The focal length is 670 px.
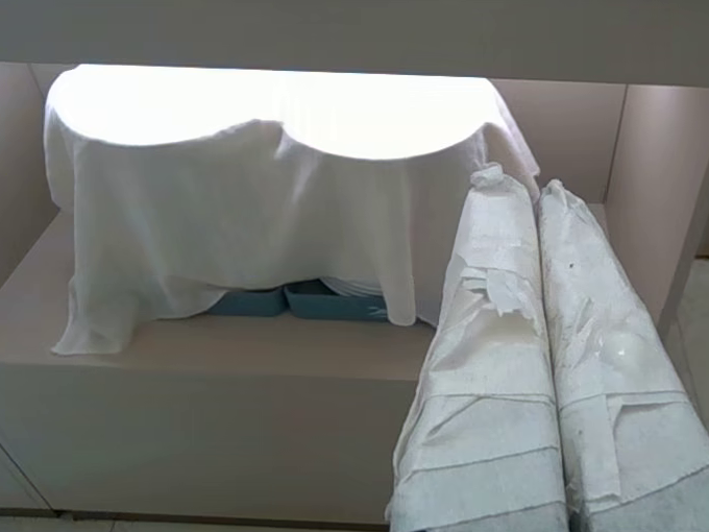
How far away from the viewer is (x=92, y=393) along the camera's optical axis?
3.044 feet

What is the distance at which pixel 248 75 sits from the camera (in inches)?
32.29

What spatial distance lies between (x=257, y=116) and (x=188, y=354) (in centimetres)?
31.1

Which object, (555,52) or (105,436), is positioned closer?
(555,52)

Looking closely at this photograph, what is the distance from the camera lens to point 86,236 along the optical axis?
2.797 feet

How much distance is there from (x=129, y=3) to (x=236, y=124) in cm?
24.3

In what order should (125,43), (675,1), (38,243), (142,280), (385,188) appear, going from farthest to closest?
(38,243)
(142,280)
(385,188)
(125,43)
(675,1)

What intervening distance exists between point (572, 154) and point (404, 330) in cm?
38.1

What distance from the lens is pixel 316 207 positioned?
2.515 ft

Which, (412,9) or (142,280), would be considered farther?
(142,280)

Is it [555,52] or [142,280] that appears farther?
[142,280]

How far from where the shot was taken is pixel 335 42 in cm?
53.1

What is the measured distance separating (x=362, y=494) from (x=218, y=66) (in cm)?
69.3

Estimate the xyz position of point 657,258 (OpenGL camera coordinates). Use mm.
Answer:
(330, 8, -694)

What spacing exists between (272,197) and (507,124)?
0.284 meters

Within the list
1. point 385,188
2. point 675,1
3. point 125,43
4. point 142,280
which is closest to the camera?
point 675,1

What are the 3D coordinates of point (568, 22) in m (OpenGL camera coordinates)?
(0.160, 0.183, -0.482)

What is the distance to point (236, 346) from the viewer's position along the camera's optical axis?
2.899ft

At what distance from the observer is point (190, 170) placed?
788 millimetres

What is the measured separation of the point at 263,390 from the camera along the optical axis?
87.6 cm

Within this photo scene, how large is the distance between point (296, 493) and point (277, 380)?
0.281 m

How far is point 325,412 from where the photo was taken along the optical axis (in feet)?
2.923

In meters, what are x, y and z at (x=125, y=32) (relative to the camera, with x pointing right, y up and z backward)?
(-0.173, 0.181, -0.556)
